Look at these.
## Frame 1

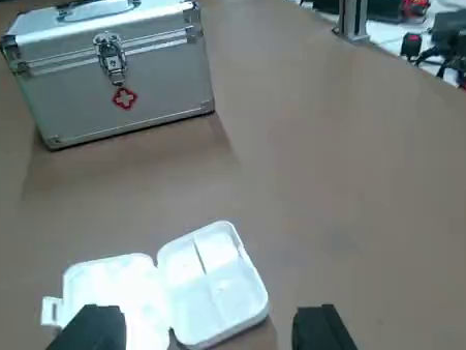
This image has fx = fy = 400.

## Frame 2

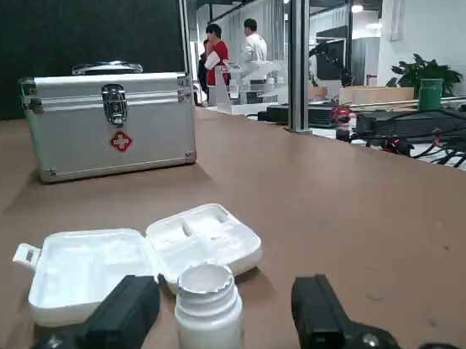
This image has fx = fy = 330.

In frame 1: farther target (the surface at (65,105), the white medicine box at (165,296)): The surface at (65,105)
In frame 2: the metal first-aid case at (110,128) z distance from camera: 52.0 centimeters
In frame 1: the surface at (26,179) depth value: 52.0 centimeters
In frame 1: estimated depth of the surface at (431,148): 46.8 centimeters
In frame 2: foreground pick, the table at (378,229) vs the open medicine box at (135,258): The open medicine box
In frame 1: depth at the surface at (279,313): 31.3 centimeters
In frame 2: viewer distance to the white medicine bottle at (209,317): 14.3 centimeters
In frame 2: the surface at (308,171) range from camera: 50.6 centimeters
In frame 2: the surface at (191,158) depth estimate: 58.2 centimeters
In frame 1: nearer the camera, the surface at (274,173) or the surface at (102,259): The surface at (102,259)
